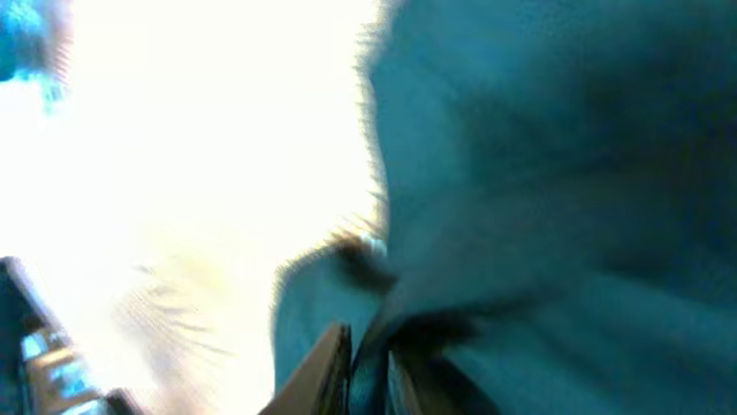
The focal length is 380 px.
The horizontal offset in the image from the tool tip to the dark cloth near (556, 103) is 6 cm to the right.
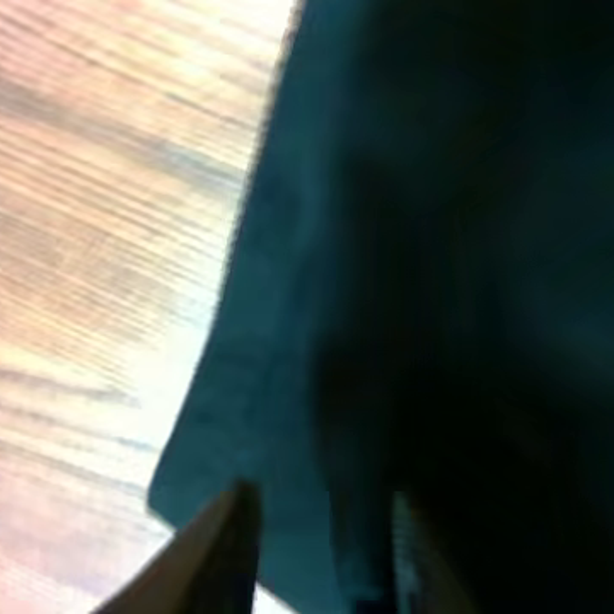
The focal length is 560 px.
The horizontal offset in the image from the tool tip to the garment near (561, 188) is 6 cm to the right.
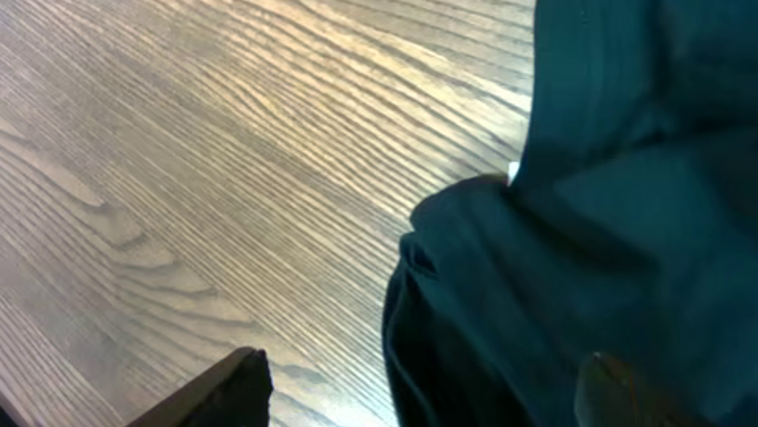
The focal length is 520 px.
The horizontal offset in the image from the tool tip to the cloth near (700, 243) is 9 cm to the right.
